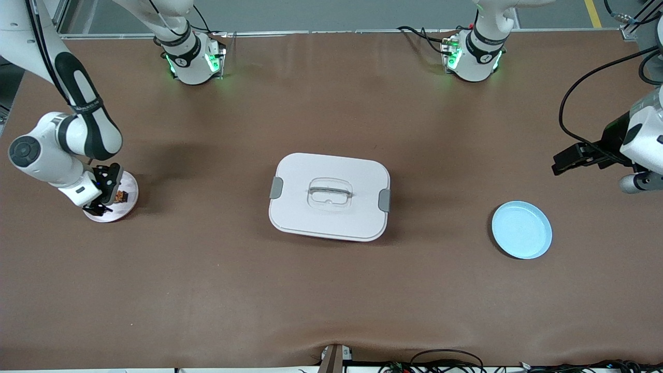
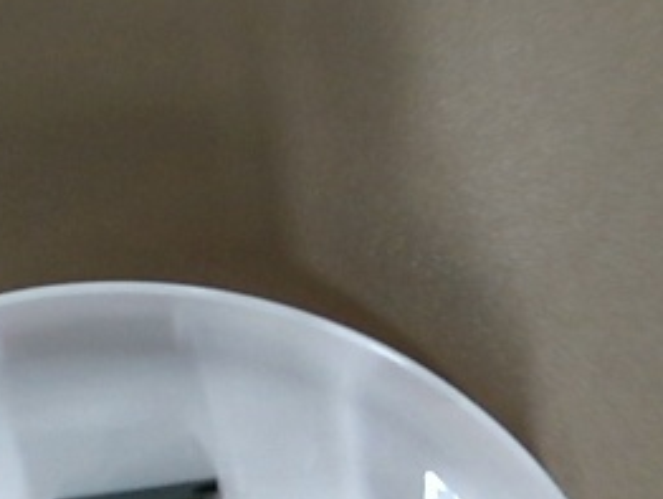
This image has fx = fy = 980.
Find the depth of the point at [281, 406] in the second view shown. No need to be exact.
Approx. 17 cm.
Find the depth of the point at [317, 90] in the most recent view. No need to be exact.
Approx. 17 cm.
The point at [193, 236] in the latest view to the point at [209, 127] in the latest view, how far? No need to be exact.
Approx. 2 cm.
